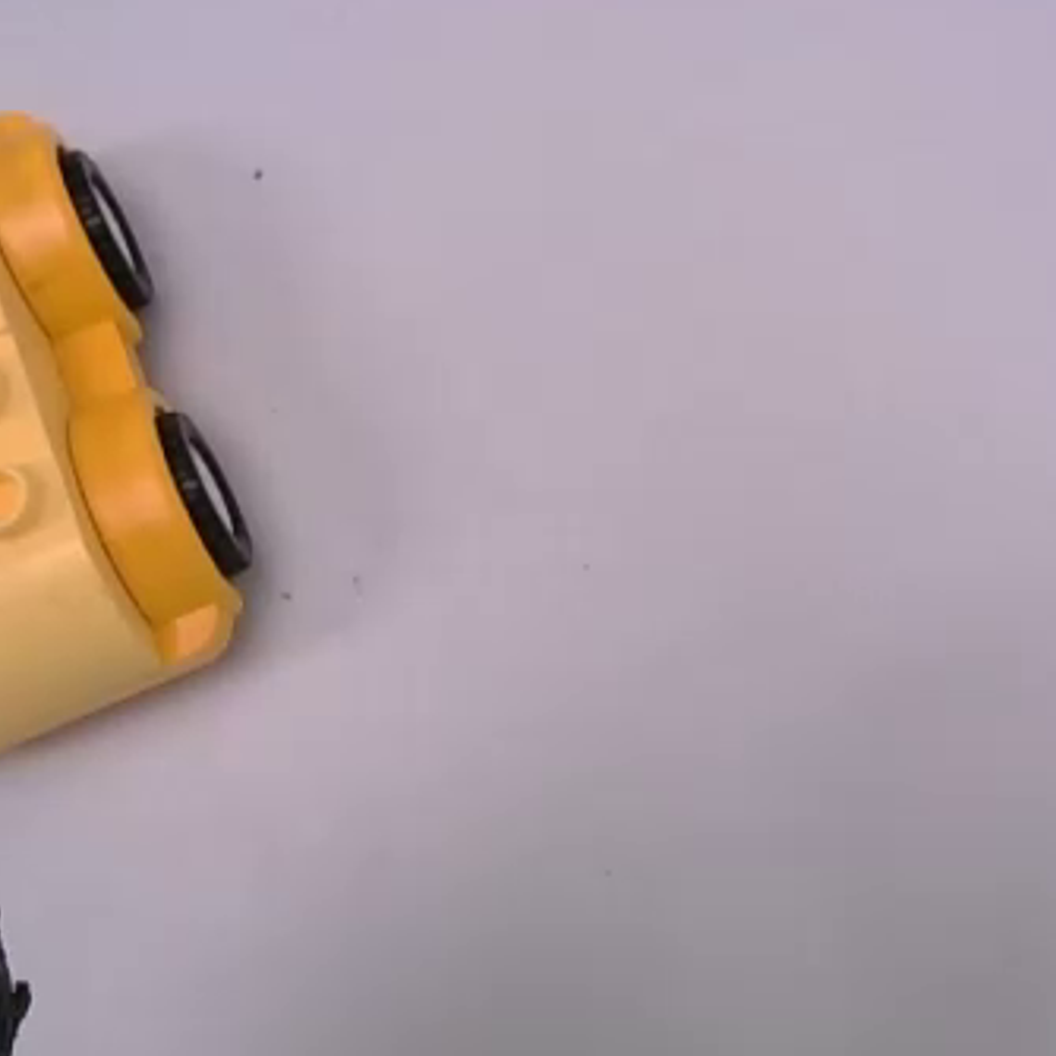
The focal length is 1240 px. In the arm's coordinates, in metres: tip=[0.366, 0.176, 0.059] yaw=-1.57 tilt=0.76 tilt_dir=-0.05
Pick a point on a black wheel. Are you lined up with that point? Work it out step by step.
Black wheel: at (99, 209)
Spot straight below the gripper: (577, 902)
Error right in the image ~ -0.074 m
Error up in the image ~ 0.100 m
Image right, in the arm's axes = (cos(yaw), sin(yaw)) = (cos(-1.57), sin(-1.57)) = (0.001, -1.000)
Image up, in the arm's axes = (-sin(yaw), cos(yaw)) = (1.000, 0.001)
Move = error right * image right + error up * image up = -0.074 * (0.001, -1.000) + 0.100 * (1.000, 0.001) = (0.100, 0.074) m
Target = tip + move = (0.366, 0.176) + (0.100, 0.074) = (0.466, 0.250) m
Distance to move = sqrt(0.100**2 + 0.074**2) = 0.124 m
Lined up (within 0.02 m)? 0.124 >= 0.02, so no
